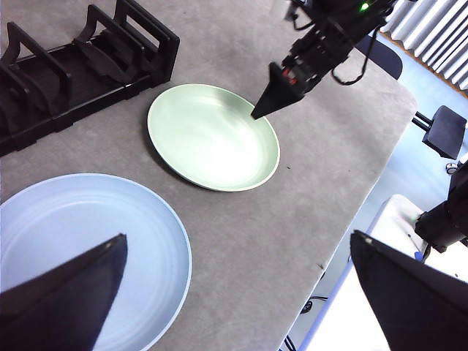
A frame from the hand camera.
Q1. Give the distance from the end effector fingertips to the green plate located at (x=213, y=134). Roughly is fine.
A1. 38 centimeters

Q2. depth of the blue plate located at (x=88, y=242)
Roughly is fine.
A2. 35 centimeters

Q3. Should the TCP slide left or right to align with the blue plate located at (x=88, y=242)?
A3. Left

